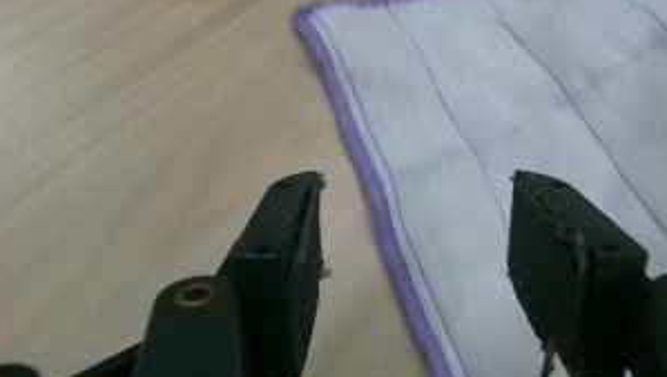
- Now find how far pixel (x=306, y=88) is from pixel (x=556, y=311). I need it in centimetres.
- Around 13.6cm.
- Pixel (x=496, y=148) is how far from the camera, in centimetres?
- Around 17.9cm.
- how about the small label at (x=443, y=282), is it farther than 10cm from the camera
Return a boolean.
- I don't see any small label in this image.
